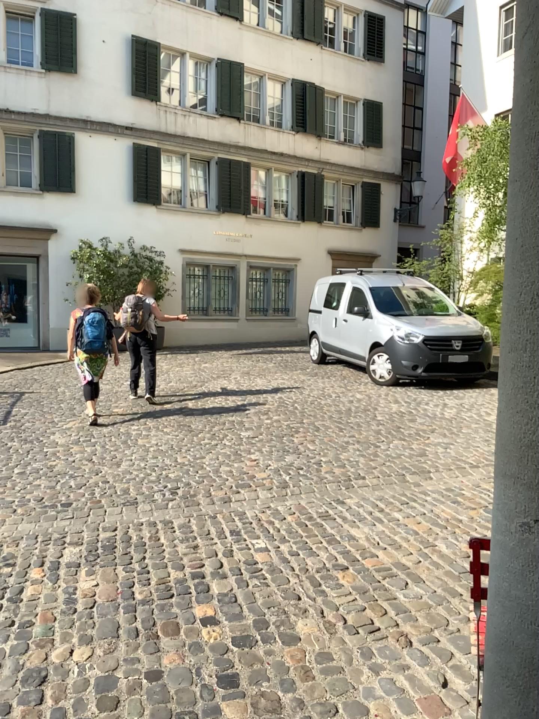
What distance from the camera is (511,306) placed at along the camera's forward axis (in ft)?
3.70

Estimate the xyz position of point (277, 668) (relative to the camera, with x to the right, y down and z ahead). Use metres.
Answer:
(0.03, 1.21, 2.34)

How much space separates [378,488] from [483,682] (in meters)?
3.28

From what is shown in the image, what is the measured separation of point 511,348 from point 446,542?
2654 mm

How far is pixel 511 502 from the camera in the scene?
44.9 inches

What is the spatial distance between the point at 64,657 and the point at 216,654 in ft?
2.02

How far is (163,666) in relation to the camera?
2.37 m

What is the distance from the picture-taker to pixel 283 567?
10.6ft

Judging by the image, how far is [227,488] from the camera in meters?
4.51

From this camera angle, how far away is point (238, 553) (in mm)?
3420

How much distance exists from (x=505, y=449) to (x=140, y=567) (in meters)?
2.56

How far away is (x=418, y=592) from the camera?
289 cm

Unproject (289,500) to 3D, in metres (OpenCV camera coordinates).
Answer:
(0.13, 1.01, 4.27)

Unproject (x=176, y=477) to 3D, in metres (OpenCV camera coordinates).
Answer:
(-0.74, 0.95, 4.74)

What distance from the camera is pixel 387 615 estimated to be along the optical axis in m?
2.70

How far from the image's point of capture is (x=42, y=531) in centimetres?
372
